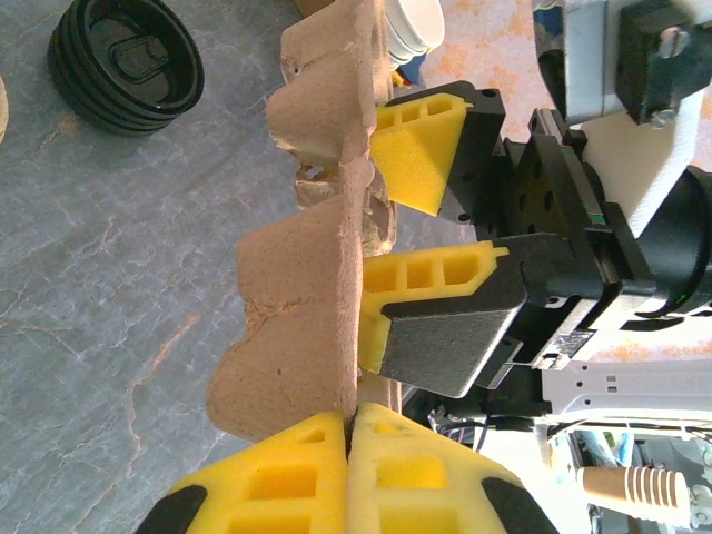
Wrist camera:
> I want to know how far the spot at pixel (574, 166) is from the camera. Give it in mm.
148
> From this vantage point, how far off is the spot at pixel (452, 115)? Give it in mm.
173
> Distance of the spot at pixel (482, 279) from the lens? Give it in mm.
121
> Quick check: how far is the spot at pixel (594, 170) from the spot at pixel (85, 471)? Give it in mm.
332
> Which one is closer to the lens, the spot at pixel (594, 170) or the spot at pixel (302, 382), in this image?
spot at pixel (302, 382)
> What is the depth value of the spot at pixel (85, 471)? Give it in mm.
280
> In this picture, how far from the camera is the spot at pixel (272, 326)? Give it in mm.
126
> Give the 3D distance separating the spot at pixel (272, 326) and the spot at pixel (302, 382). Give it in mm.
20
